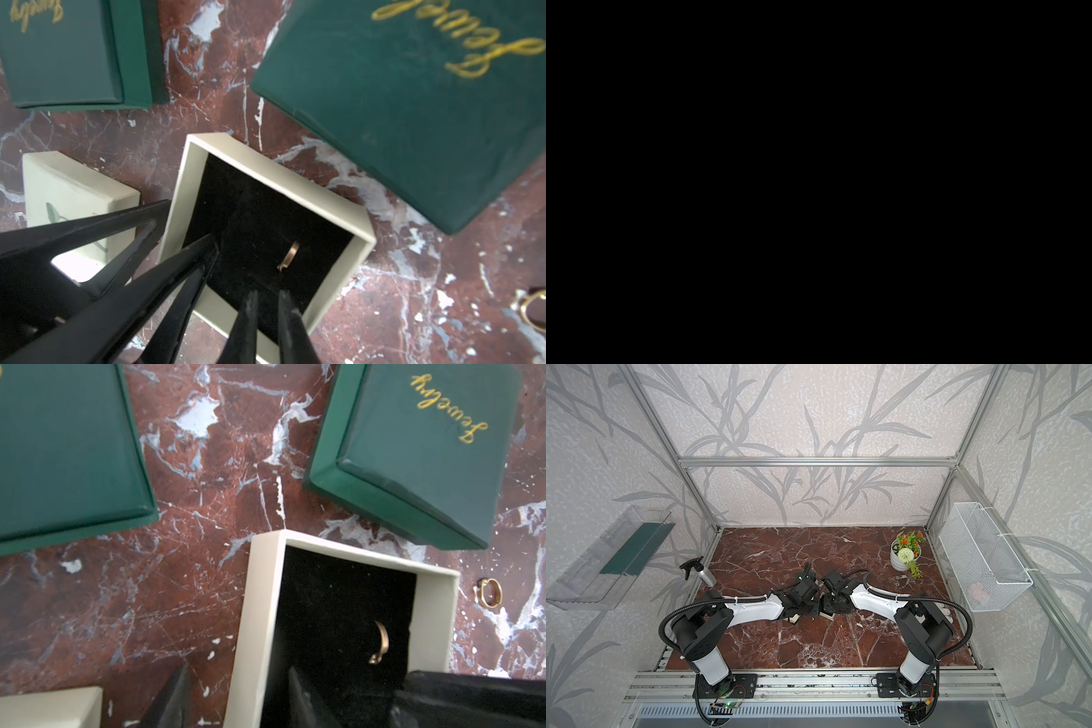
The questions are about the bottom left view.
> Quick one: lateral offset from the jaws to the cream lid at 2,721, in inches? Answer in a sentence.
The lateral offset of the cream lid at 2,721 from the gripper fingertips is 2.9 in to the left.
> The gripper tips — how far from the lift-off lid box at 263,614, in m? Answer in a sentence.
The distance separating the lift-off lid box at 263,614 from the fingertips is 0.034 m.
